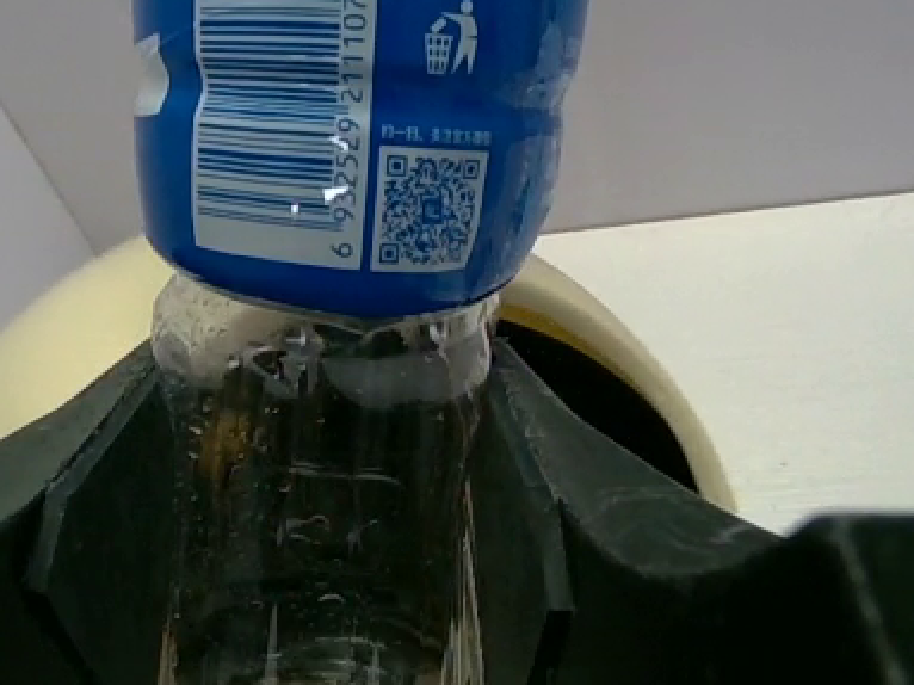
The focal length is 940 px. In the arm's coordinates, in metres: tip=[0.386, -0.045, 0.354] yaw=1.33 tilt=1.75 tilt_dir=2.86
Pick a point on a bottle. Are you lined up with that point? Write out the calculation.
Bottle: pixel (347, 32)
Spot straight below the gripper: (330, 360)
Offset right in the picture ≈ 0.018 m
Offset up in the picture ≈ -0.012 m, after correcting for the viewing angle (in raw pixels, the point is above the landing spot)
Picture right, in the arm's axes = (cos(yaw), sin(yaw)) = (cos(1.33), sin(1.33)) = (0.238, 0.971)
Picture up, in the arm's axes = (-sin(yaw), cos(yaw)) = (-0.971, 0.238)
Move = offset right · picture right + offset up · picture up = 0.018 · (0.238, 0.971) + (-0.012) · (-0.971, 0.238) = (0.016, 0.015) m
Target = tip + move = (0.386, -0.045) + (0.016, 0.015) = (0.402, -0.030) m
Distance to move = √(0.016² + 0.015²) = 0.022 m
Lined up (within 0.02 m)? 0.022 ≥ 0.02, so no
